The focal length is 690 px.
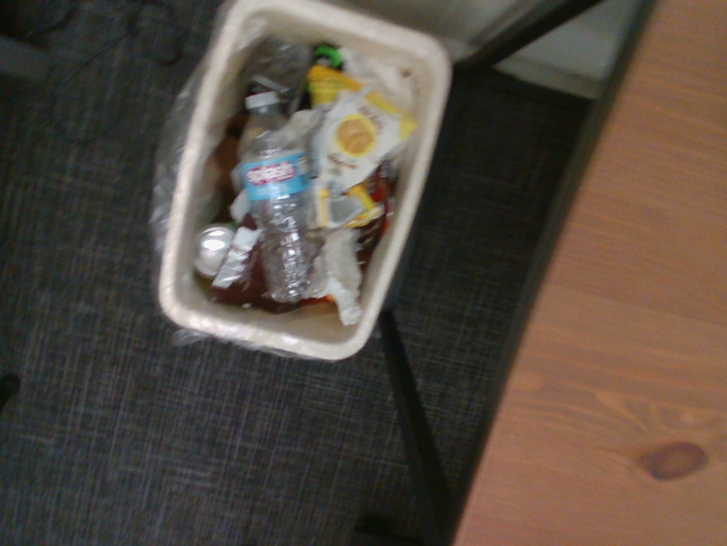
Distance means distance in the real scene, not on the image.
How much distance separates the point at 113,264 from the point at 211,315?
16.84 inches

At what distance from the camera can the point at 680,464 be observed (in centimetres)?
34.5

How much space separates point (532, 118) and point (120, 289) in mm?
661

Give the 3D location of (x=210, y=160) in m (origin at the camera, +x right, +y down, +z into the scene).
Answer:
(-0.153, -0.105, 0.685)

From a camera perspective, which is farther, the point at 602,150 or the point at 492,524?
the point at 492,524

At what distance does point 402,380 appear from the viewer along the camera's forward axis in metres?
0.688

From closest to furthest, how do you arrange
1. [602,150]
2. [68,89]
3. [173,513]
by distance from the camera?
[602,150] → [68,89] → [173,513]

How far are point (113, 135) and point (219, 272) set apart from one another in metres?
0.422

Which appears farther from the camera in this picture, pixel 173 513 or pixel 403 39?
pixel 173 513

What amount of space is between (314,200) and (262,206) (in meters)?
0.054

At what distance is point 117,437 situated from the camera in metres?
1.082

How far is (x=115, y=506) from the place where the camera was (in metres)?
1.102

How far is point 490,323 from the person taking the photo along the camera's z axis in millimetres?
1076

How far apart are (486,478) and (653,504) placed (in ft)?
0.283

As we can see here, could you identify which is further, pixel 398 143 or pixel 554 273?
pixel 398 143

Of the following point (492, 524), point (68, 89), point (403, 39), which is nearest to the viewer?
point (492, 524)

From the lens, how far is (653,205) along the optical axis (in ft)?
1.025

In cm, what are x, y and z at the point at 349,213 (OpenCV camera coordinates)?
(-1.6, -5.4, 69.1)

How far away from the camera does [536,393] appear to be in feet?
1.092

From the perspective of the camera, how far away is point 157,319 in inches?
41.44

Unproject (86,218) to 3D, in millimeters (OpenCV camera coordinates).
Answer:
(-410, -71, 1024)

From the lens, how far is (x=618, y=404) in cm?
33.6

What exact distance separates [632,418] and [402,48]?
42.2 centimetres
